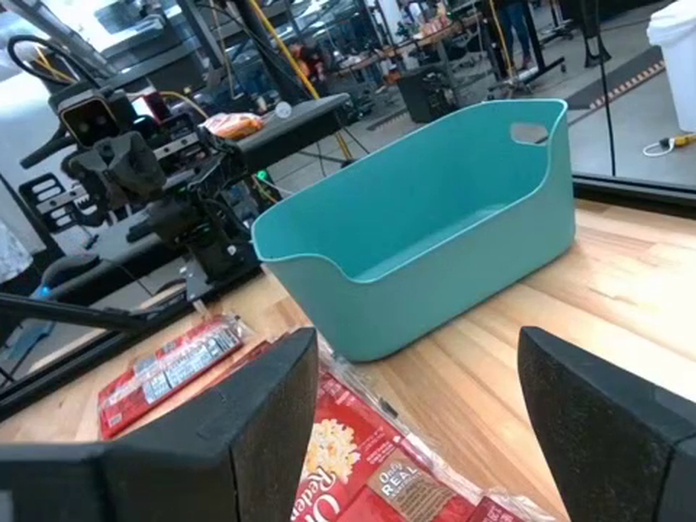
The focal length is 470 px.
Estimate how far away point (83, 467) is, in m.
0.03
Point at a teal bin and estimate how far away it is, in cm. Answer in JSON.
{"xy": [432, 224], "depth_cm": 53.0}
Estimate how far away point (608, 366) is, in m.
0.08
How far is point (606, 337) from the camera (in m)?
0.31
